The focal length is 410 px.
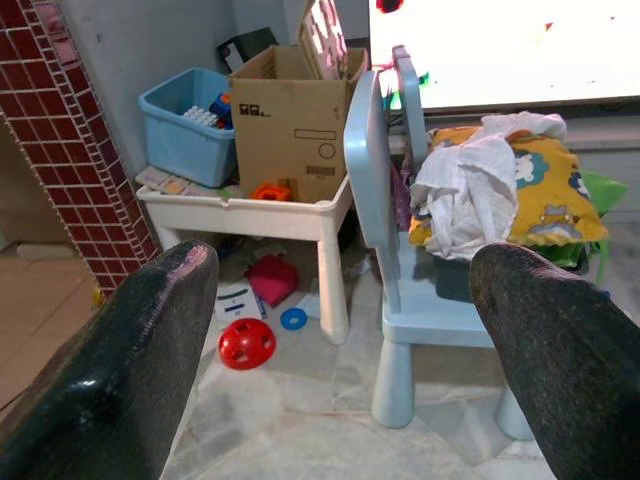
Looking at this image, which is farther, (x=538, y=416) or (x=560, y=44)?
(x=560, y=44)

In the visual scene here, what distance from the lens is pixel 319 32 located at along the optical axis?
0.821 m

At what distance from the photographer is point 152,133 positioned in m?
0.978

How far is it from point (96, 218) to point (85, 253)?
0.431 ft

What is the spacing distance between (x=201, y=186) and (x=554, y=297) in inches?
40.53

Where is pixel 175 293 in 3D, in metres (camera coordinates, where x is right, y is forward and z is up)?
(-0.025, 0.072, -0.010)

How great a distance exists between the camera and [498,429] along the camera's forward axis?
836 millimetres

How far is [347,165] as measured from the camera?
1.691 ft

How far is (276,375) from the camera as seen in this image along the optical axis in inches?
39.23

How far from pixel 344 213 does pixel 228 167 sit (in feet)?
1.052

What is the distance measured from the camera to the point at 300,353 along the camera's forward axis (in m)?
1.044

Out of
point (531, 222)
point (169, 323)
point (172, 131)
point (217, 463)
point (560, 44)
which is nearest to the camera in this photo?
point (169, 323)

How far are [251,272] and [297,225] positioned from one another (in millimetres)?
420

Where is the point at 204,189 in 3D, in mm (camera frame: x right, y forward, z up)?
(-291, 1031, 120)

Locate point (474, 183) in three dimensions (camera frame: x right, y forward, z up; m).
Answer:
(0.239, 0.627, 0.082)

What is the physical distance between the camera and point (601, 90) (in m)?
1.247

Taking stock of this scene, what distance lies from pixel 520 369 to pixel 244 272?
1284mm

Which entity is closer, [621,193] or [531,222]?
[531,222]

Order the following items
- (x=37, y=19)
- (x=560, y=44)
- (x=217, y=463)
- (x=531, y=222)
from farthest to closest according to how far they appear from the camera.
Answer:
1. (x=560, y=44)
2. (x=217, y=463)
3. (x=37, y=19)
4. (x=531, y=222)

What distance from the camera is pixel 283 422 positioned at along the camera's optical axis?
2.951 feet

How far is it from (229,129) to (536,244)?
0.732 m

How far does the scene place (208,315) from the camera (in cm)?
9.8

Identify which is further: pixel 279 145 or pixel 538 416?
pixel 279 145
